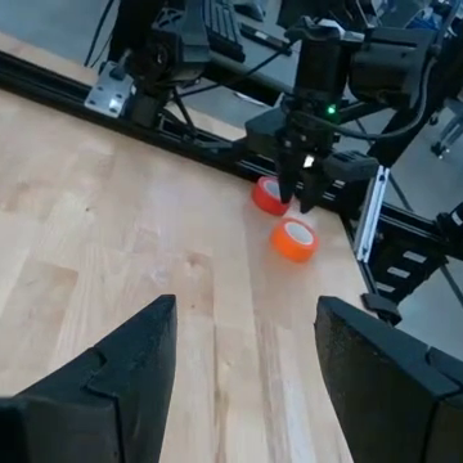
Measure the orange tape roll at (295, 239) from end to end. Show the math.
Real span: about 6.1 cm
Edges: (275, 227), (313, 252)
Span in pixels = sqrt((313 - 275)^2 + (252 - 227)^2) = 45 px
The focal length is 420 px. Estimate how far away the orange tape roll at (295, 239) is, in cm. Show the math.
Depth = focal length * real span / span in pixels = 420 * 6.1 / 45 = 56.9 cm
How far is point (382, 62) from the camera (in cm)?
41.0
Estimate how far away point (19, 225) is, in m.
0.41
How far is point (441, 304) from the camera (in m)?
2.33
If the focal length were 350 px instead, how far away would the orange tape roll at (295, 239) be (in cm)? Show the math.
Depth = focal length * real span / span in pixels = 350 * 6.1 / 45 = 47.4 cm
